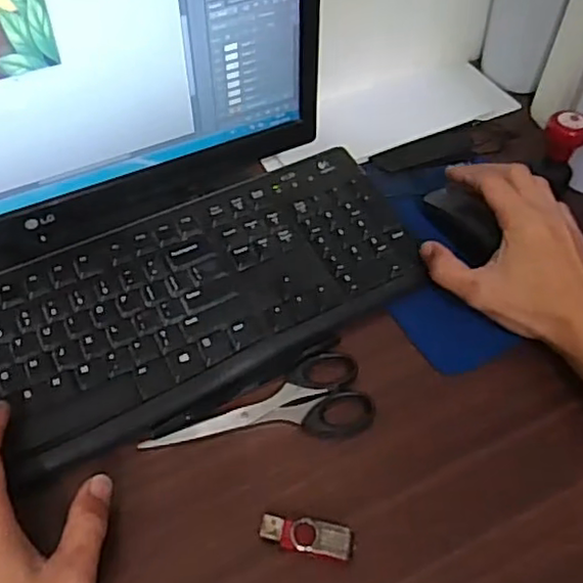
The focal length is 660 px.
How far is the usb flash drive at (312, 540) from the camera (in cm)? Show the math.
Opposite edges: (259, 525), (354, 545)
Real size: about 5.6 cm
Size in pixels = sqrt((354 - 259)^2 + (545 - 525)^2) = 97 px
Depth = focal length * real size / size in pixels = 660 * 5.6 / 97 = 38.1 cm
